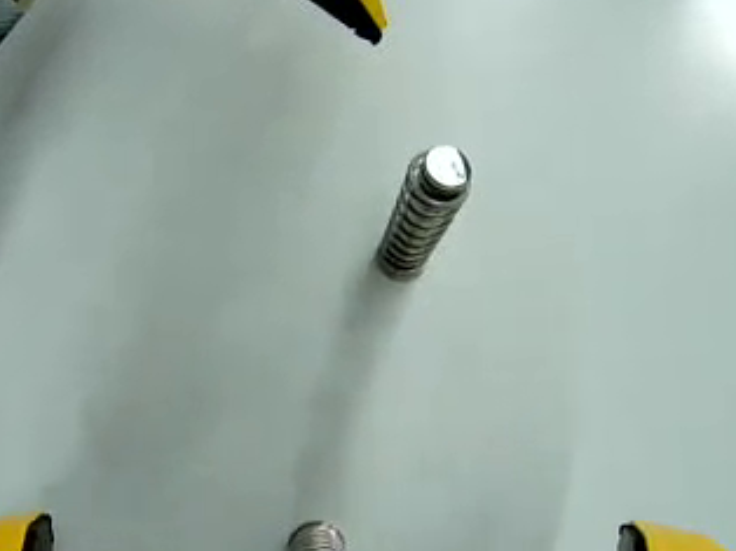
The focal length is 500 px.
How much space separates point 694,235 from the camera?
0.20m

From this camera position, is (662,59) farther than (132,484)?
Yes

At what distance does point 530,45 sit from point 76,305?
8.99 inches

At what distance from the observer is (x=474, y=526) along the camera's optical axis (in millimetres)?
143

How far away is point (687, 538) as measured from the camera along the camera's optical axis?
0.09m

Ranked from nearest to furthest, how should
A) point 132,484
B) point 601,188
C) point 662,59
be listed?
point 132,484 < point 601,188 < point 662,59

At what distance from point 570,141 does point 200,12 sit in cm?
17.5

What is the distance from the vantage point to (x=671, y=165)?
207mm

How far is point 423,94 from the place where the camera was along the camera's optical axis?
0.20 metres

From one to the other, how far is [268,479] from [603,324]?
131mm

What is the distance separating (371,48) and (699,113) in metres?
0.19

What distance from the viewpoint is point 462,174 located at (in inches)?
4.51

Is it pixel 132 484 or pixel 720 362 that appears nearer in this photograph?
pixel 132 484

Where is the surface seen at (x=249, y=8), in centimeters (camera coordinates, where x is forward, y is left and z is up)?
(20.1, 5.2, 12.4)

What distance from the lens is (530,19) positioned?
225mm

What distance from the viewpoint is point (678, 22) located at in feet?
0.85

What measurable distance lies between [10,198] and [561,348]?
0.703 ft

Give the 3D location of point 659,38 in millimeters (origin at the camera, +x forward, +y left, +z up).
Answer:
(245, -184, 146)

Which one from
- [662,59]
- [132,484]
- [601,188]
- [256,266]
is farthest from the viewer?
[662,59]

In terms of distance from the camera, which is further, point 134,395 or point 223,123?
point 223,123

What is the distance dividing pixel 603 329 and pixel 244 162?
146 millimetres

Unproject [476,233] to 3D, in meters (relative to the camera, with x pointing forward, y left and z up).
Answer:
(0.177, -0.039, 0.015)

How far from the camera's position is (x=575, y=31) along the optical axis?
0.751 ft
